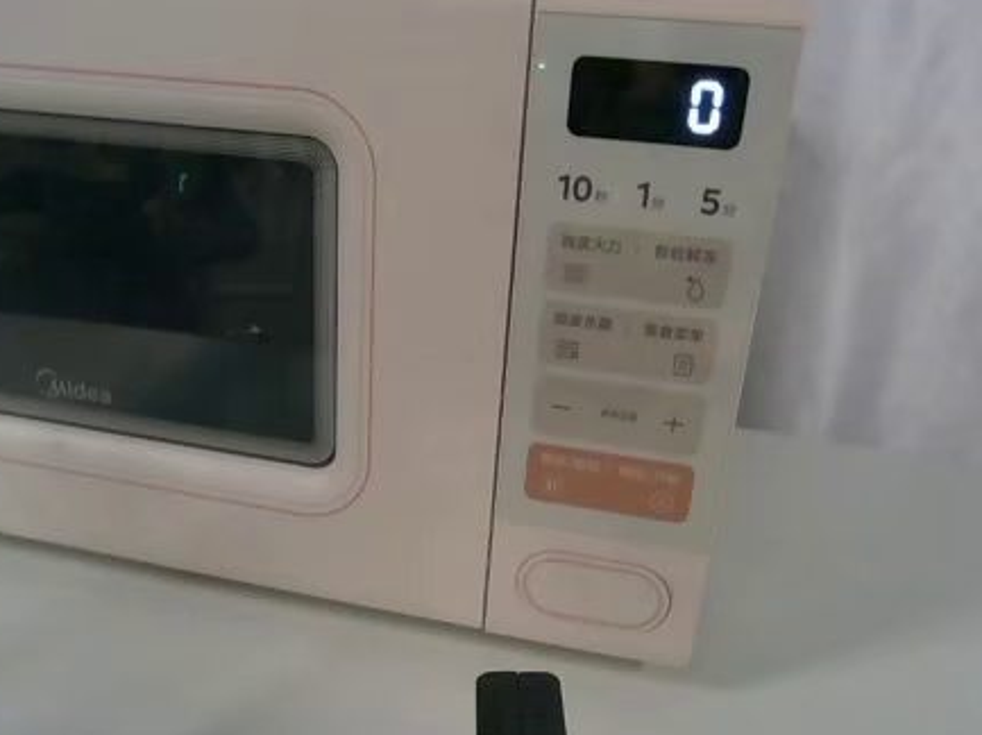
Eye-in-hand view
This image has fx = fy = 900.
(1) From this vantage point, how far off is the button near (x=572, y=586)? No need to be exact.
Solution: About 34 cm
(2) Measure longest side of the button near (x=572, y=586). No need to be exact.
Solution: About 6 cm
